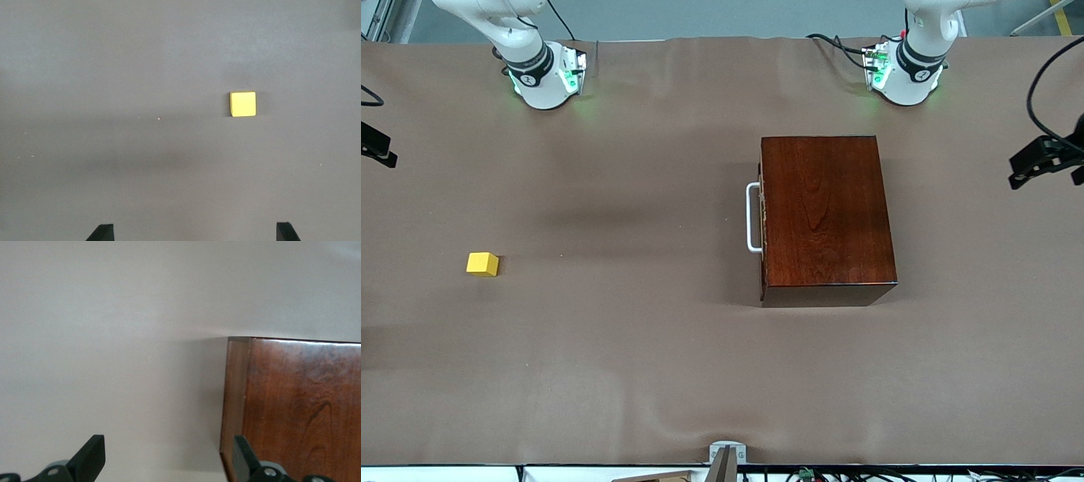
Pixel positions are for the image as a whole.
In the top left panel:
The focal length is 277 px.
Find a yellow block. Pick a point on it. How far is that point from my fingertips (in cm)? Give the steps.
Where the fingertips would meet: pixel (195, 228), depth ≈ 16.4 cm
Yellow block: pixel (243, 104), depth ≈ 57.1 cm
Ahead = object depth - fingertip depth = 57.1 - 16.4 = 40.7 cm
Right of the fingertips ≈ 7.3 cm
Down from the fingertips ≈ -10.8 cm
Distance = √(ahead² + right² + down²) = √(40.7² + 7.3² + (-10.8)²) = 42.7 cm
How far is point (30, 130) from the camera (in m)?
0.632
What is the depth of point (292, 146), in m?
0.640
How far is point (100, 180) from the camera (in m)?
0.657
